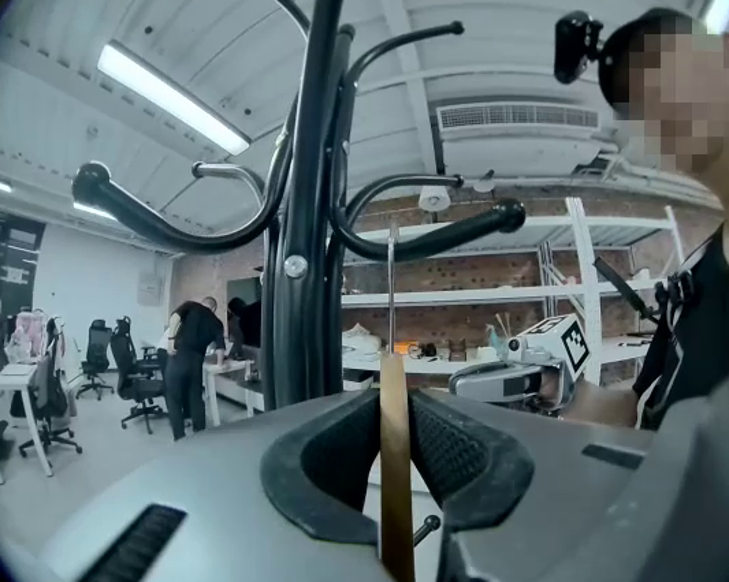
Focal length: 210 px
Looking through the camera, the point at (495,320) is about one hundred fifty-four centimetres away.
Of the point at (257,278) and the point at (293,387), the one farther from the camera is the point at (257,278).
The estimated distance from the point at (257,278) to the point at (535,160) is two hundred seventy-six centimetres.
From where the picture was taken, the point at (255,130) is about one hundred forty-six centimetres away.
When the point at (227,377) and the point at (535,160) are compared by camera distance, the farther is the point at (227,377).
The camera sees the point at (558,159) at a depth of one hundred eleven centimetres.
